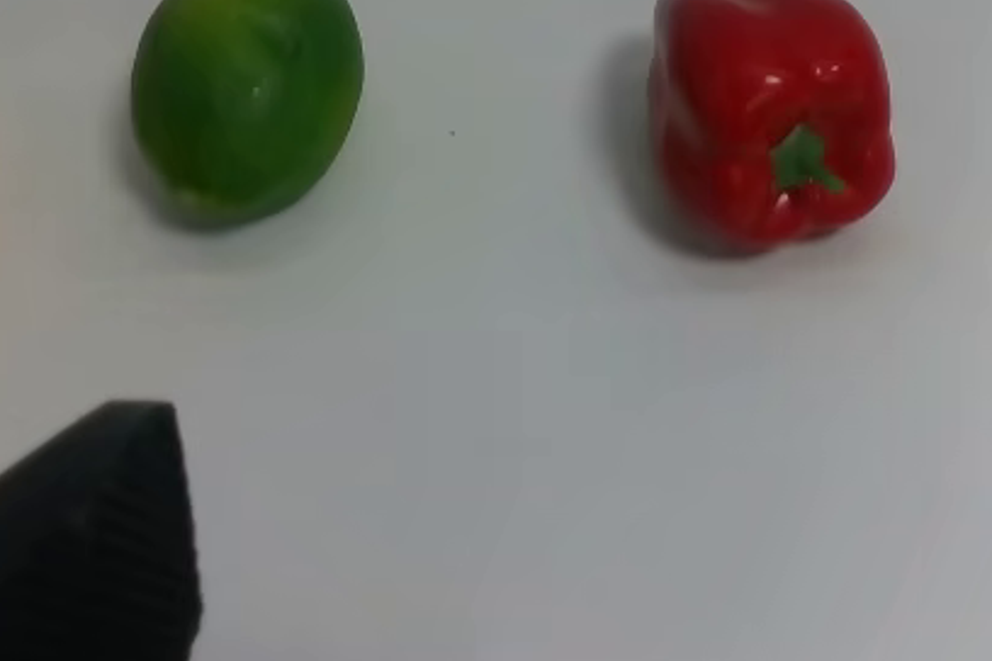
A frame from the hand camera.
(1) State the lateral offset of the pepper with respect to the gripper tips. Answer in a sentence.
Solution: It comes to 0.6 in right.
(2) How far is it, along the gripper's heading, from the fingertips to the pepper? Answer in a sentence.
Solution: That'd be 11.7 in.
